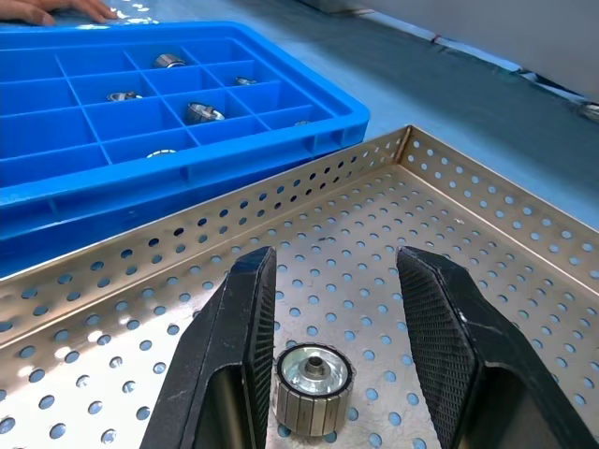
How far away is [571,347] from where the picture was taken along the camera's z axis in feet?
0.74

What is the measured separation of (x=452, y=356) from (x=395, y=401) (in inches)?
5.30

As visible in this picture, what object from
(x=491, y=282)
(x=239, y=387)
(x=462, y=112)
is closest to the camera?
(x=239, y=387)

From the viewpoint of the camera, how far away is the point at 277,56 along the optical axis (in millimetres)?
356

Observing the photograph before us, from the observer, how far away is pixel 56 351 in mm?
176

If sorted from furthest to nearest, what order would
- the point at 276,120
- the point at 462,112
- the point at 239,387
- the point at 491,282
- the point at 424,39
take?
the point at 424,39, the point at 462,112, the point at 276,120, the point at 491,282, the point at 239,387

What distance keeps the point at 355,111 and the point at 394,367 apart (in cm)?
18.6

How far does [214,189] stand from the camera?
22.9cm

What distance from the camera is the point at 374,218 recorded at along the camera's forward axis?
0.929ft

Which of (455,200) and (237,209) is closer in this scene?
(237,209)

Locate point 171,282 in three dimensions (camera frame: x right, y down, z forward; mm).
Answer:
(-69, 33, 214)

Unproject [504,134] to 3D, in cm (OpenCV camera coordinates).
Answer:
(24.4, -10.6, 41.6)

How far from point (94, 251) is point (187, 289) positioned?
55 millimetres

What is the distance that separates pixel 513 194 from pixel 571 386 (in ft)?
0.45

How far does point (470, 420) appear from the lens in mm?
65

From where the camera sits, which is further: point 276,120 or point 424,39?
point 424,39

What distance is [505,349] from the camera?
2.41 inches

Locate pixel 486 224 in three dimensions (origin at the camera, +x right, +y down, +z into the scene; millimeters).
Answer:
(159, -1, 297)

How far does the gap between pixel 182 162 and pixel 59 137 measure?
0.12m

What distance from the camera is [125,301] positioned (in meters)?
0.20

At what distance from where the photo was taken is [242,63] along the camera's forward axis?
36.6cm

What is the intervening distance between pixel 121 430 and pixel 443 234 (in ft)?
0.79

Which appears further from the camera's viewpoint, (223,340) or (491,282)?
(491,282)
